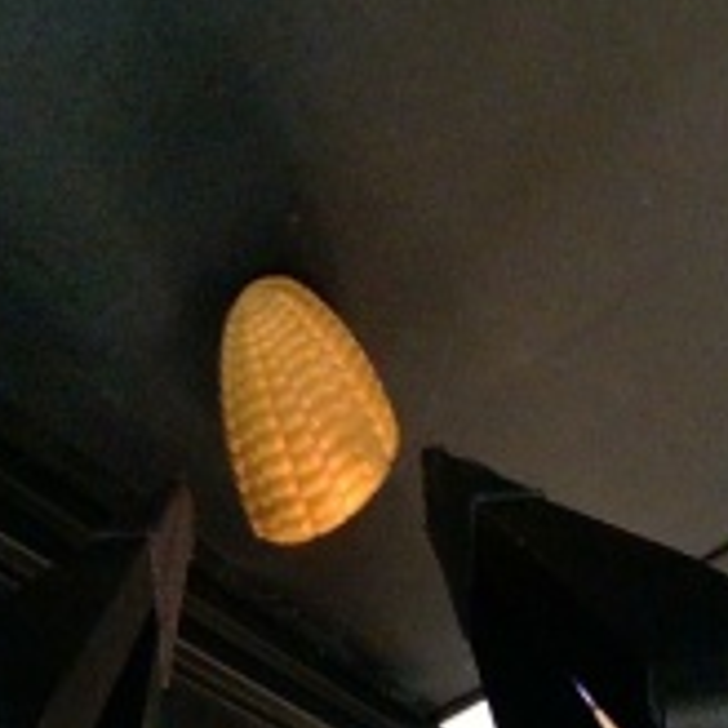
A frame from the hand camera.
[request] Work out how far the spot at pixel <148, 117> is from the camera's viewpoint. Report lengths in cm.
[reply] 13.7
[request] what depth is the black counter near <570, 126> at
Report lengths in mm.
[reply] 149
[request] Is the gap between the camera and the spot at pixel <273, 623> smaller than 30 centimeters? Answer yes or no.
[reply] yes
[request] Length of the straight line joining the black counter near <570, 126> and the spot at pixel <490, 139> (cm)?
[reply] 1.6
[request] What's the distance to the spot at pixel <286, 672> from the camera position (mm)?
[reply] 252
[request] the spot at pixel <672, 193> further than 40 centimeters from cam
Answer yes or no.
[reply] no
